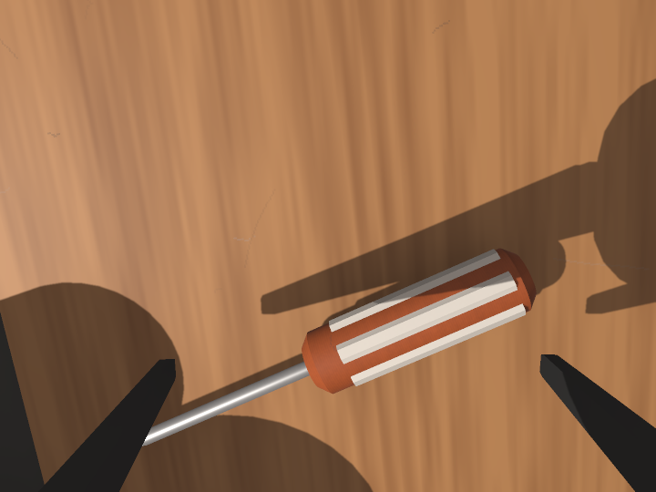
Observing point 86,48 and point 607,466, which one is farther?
point 607,466

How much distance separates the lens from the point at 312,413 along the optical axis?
16.5 centimetres

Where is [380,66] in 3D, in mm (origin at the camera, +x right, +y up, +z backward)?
(14, 46, -141)

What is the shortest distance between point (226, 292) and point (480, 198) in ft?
0.25

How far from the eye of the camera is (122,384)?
162 mm

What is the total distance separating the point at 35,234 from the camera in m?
0.15

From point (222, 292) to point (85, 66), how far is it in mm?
70

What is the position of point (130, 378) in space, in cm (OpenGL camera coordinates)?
(-5.8, -3.9, -16.2)

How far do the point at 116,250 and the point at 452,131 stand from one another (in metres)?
0.10

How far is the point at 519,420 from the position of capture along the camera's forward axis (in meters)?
0.17

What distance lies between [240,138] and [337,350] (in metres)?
0.06

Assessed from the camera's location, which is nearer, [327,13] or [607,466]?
[327,13]

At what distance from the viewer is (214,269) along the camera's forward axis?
6.06 inches

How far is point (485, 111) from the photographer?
0.473 feet

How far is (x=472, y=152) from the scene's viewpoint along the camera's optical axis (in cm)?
14.7

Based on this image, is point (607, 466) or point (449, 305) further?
point (607, 466)

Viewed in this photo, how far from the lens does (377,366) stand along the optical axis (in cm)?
14.2

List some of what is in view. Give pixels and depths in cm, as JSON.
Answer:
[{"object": "screwdriver", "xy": [393, 332], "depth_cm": 13.8}]
